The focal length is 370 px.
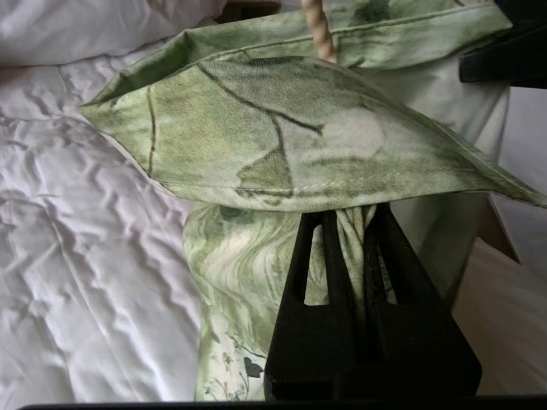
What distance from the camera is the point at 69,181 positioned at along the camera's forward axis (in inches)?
22.08

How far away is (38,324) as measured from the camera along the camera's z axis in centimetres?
40.9

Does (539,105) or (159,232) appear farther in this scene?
(539,105)

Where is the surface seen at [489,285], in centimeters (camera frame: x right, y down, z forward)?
(32.4, 12.2, 52.1)

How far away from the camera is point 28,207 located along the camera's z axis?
0.520 meters

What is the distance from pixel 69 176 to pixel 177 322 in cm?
29.5

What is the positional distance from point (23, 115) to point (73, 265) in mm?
344

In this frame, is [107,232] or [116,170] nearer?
[107,232]

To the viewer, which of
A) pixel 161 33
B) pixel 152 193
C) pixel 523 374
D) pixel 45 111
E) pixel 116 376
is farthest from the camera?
pixel 161 33

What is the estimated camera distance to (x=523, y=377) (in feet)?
1.409

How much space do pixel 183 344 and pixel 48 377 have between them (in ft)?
0.413

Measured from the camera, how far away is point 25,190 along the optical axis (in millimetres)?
540

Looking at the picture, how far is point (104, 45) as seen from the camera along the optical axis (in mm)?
815

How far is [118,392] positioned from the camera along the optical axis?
1.215 feet

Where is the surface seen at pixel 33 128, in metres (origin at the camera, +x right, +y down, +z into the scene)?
(-0.387, -0.124, 0.634)

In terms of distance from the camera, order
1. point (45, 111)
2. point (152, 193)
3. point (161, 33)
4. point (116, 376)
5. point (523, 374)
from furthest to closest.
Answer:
point (161, 33)
point (45, 111)
point (152, 193)
point (523, 374)
point (116, 376)

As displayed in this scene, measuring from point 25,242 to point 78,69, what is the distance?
1.500ft

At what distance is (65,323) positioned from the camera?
41.4 cm

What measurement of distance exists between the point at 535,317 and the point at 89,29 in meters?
0.954

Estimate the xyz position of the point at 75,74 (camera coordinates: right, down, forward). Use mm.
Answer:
(-393, -261, 774)

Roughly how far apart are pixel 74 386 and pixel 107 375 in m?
0.029

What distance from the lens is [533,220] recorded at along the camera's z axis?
0.963 meters

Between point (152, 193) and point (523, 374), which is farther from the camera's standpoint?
point (152, 193)
